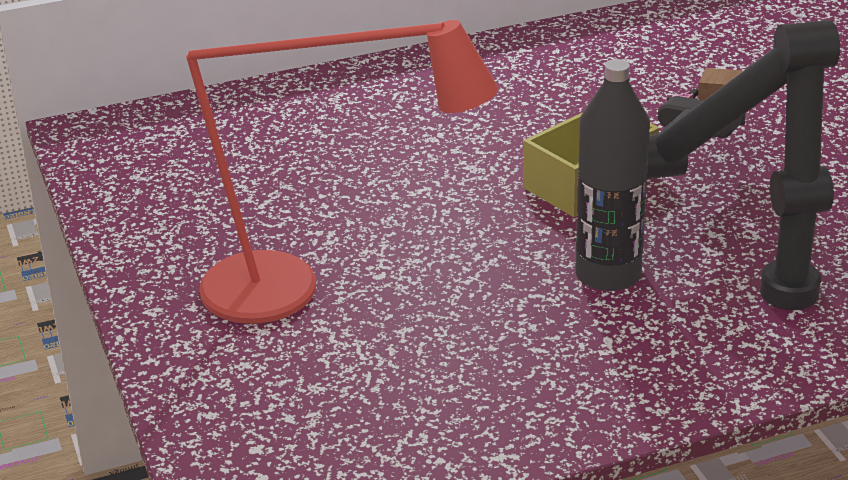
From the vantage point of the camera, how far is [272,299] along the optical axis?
2177 mm

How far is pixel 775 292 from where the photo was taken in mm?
2148

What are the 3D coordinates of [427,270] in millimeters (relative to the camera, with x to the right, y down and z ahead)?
(5, 41, 2253)

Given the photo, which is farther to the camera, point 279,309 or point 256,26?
point 256,26

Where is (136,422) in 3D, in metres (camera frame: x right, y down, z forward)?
(-0.344, 0.218, 2.008)

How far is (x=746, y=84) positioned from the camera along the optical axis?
206.7cm

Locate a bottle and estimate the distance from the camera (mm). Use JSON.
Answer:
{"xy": [612, 184], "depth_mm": 2111}

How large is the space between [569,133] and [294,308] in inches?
20.30

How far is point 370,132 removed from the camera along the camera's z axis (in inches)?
100.72

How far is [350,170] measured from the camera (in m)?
2.469

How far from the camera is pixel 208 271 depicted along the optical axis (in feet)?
7.326

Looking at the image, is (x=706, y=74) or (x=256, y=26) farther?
(x=256, y=26)

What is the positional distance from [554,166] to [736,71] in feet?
0.983

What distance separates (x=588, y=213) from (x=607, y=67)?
0.657 feet

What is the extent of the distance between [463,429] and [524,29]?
103.2 cm

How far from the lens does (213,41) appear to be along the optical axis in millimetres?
2658

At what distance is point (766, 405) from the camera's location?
6.571 feet

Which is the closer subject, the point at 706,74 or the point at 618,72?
the point at 618,72
